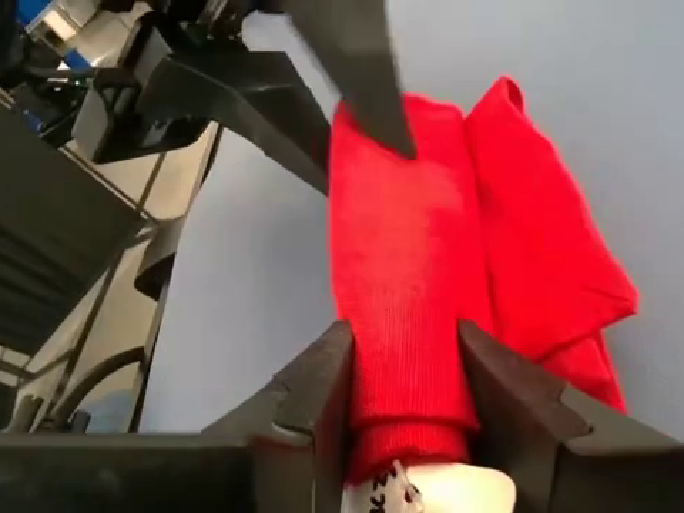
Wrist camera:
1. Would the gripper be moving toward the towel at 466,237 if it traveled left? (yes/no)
No
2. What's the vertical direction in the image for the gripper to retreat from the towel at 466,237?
Down
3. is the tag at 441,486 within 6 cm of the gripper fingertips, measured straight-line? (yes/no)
Yes
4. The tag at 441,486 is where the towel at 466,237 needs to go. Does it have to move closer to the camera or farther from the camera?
Closer
